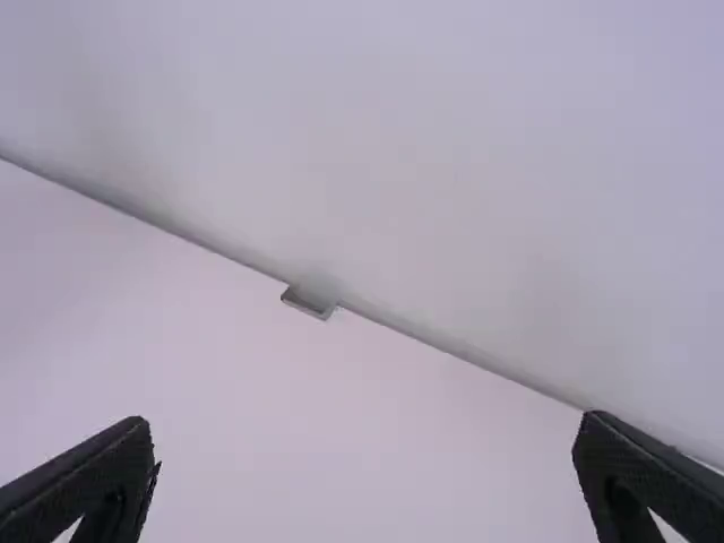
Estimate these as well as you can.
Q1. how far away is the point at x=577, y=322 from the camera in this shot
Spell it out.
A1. Forty-six centimetres.

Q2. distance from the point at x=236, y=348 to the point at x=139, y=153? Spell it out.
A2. Twenty-nine centimetres.

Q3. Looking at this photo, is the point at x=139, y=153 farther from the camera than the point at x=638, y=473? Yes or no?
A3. Yes.

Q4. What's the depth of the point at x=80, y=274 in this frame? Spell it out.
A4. Fifty-one centimetres.

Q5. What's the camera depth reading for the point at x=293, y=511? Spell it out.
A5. Thirty-seven centimetres.

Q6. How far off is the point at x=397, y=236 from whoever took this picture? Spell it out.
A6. Forty-nine centimetres.

